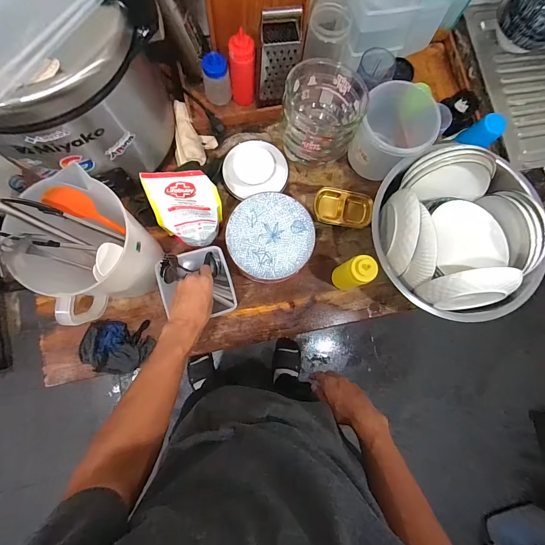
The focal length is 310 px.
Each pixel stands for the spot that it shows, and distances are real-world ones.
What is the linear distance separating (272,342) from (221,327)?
29.01 inches

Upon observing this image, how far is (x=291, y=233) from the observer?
728 millimetres

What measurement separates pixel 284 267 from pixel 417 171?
0.356 m

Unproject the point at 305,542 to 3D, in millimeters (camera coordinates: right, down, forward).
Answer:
(27, 218, 251)

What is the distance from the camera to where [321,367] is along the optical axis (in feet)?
4.789

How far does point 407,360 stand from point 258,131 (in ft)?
4.903

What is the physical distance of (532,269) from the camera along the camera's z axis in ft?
2.083

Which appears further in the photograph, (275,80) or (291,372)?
(291,372)

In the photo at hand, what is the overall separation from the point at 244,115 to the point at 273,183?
0.653 ft

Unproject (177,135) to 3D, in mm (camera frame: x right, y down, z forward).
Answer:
(-231, -333, 757)

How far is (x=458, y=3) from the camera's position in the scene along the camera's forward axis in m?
0.772

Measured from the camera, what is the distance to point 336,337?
148.6cm

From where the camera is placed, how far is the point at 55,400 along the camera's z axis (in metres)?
1.452

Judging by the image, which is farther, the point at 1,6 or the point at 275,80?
the point at 275,80

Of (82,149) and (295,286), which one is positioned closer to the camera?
(82,149)

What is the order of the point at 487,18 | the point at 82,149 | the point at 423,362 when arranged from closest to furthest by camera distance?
1. the point at 82,149
2. the point at 487,18
3. the point at 423,362

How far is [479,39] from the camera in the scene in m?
0.858

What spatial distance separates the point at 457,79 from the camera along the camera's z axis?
2.769 ft

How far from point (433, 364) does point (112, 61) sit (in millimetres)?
1868

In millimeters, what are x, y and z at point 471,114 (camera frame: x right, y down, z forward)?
(504, -402, 790)

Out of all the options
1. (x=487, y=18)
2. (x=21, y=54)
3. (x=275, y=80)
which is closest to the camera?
(x=21, y=54)

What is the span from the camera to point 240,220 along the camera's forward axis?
72.0 cm

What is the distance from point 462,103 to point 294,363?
3.728 ft
